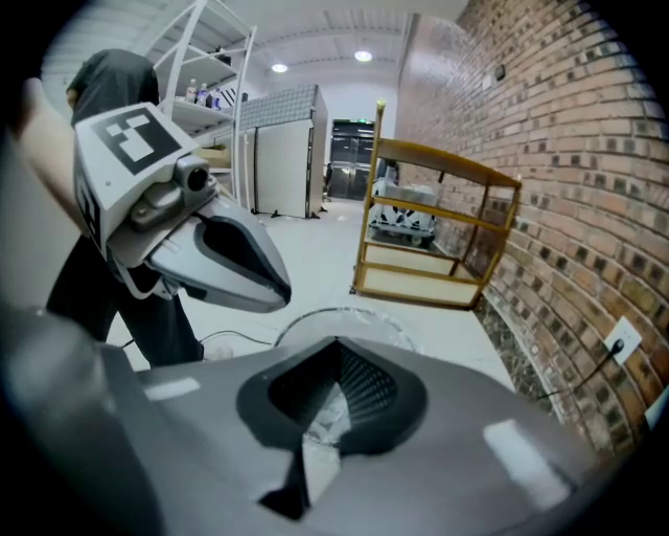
[request] Need the farther of pixel [233, 287] and pixel [248, 162] from the camera. Reply in plain English.
[reply] My answer is pixel [248, 162].
[request] Need the farther of pixel [289, 133] and pixel [258, 206] from the camera. Reply in plain English.
[reply] My answer is pixel [258, 206].
[request] Need the farther of pixel [359, 178] and pixel [440, 252] from the camera. Reply in plain English.
[reply] My answer is pixel [359, 178].
